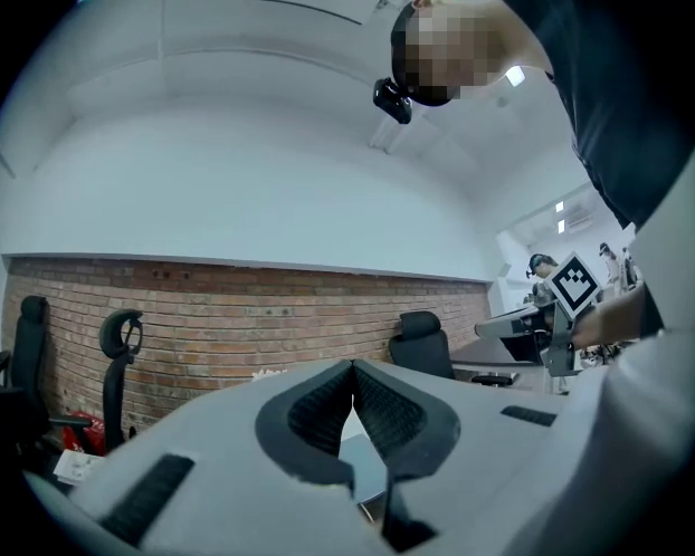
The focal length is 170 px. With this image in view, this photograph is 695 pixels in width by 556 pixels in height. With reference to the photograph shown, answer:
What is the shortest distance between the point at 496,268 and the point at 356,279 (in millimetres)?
2153

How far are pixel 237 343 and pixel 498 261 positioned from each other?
9.642 ft

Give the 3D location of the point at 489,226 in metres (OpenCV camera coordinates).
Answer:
(2.108, -0.774, 1.996)

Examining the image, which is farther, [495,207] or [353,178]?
[495,207]

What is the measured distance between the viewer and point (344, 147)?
4.289 feet

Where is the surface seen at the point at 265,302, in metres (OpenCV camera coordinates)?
(-0.434, 0.127, 0.836)

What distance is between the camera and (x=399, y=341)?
1009 millimetres

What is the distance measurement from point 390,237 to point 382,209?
248 mm

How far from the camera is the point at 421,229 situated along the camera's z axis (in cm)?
138.3

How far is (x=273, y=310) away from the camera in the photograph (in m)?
0.84

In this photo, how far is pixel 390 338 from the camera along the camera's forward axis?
3.576 ft

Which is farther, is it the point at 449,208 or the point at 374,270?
the point at 449,208

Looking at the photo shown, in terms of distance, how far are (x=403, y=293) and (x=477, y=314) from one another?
124.3cm

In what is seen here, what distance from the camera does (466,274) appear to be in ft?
5.02

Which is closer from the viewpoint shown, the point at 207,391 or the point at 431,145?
the point at 207,391

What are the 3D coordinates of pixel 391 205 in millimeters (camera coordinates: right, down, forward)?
(362, -594, 1297)

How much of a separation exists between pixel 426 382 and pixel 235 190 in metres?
1.12

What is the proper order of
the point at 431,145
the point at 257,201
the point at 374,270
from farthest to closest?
the point at 431,145 → the point at 374,270 → the point at 257,201

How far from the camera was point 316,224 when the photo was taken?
37.13 inches

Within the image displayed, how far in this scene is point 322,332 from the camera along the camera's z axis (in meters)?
0.92

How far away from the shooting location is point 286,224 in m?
0.86

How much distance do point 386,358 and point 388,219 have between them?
1.00 m

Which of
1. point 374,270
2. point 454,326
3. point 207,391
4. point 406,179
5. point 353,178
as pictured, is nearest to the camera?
point 207,391
